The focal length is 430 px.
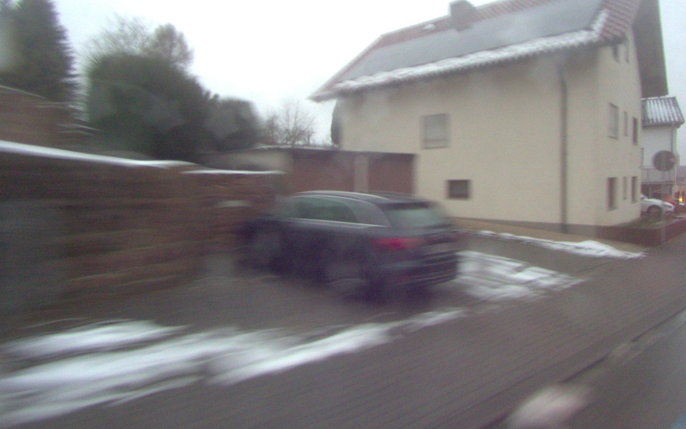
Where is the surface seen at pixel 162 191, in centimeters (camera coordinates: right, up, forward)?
(-254, 33, 612)

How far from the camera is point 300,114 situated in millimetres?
68638

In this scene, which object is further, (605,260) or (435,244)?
(605,260)

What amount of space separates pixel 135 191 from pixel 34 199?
121cm

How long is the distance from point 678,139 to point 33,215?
34270 millimetres

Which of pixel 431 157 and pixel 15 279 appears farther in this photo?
pixel 431 157

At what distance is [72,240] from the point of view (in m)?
5.26

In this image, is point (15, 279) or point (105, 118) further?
point (105, 118)

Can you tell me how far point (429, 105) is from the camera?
1692 cm

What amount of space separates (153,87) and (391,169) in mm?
7190

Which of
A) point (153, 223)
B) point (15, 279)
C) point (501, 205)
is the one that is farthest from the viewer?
point (501, 205)

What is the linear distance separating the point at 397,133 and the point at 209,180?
10605 millimetres

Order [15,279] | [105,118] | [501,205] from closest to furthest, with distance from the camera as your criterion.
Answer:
[15,279], [105,118], [501,205]

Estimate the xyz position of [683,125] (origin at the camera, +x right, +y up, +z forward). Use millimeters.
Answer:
(22540, 5657, 27032)

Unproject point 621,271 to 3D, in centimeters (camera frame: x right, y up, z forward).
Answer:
(541, -106, 810)

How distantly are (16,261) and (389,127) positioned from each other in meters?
15.2

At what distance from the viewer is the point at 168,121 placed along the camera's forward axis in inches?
377

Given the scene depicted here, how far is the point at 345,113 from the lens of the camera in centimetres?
2013

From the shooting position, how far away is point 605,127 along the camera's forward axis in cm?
1332

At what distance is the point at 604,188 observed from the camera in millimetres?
13472

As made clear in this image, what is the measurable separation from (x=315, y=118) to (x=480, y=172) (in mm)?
56568

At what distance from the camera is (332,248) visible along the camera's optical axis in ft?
19.5

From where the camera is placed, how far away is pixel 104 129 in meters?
7.86
